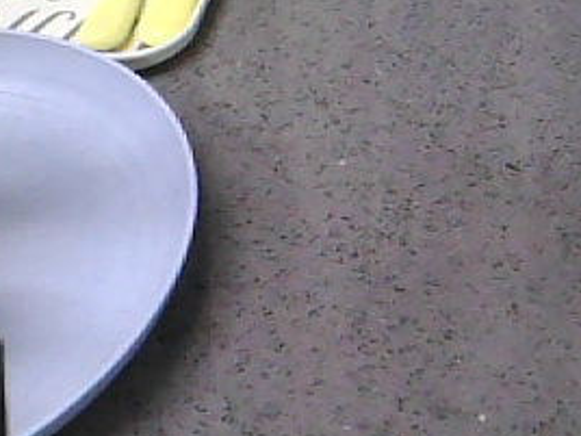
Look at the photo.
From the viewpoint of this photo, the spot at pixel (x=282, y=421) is 14 inches away.
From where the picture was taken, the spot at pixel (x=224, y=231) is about 16 inches away.
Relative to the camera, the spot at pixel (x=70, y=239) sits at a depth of 16 inches.
